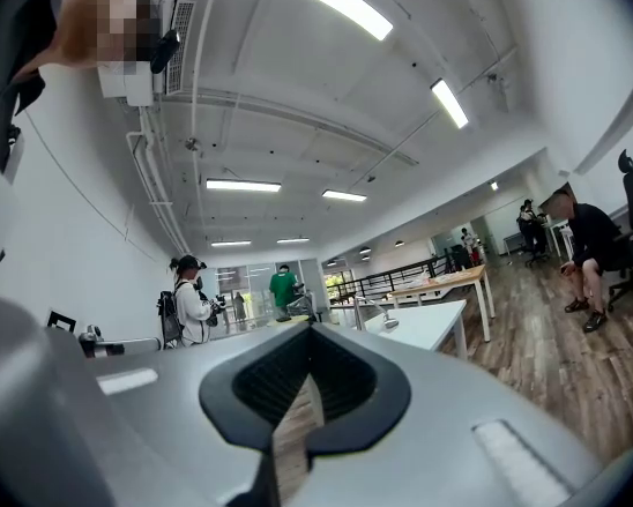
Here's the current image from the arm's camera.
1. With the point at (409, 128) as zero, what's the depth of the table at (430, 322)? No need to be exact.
-1.8m
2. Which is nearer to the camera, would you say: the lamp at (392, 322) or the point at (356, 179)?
the lamp at (392, 322)
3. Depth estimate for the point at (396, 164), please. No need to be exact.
3.8m
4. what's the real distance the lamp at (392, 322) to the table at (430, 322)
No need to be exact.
0.3m
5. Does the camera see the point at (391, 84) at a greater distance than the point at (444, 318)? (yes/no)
yes
